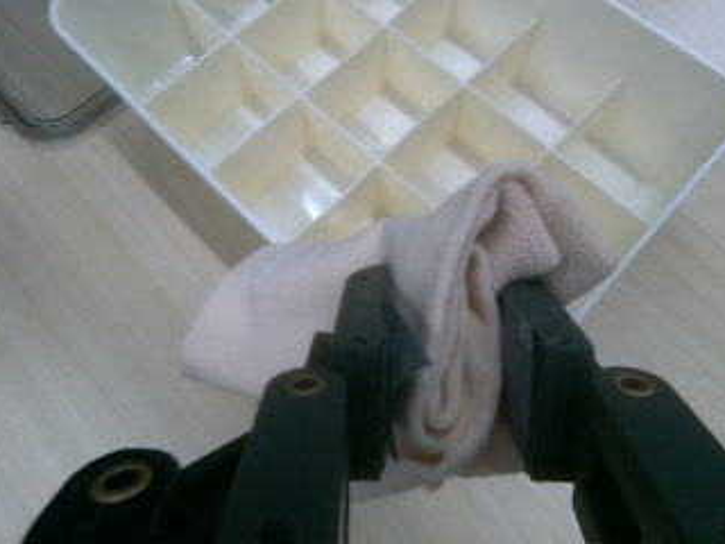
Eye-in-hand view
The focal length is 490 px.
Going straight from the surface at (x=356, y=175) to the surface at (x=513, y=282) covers 8.2 inches.
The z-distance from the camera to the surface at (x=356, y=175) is 11.4 inches.
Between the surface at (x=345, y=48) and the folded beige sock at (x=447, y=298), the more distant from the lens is the surface at (x=345, y=48).
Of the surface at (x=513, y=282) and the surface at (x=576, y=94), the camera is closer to the surface at (x=513, y=282).
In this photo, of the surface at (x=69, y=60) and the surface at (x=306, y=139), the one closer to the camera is the surface at (x=306, y=139).
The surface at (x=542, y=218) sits 3.6 inches from the camera.
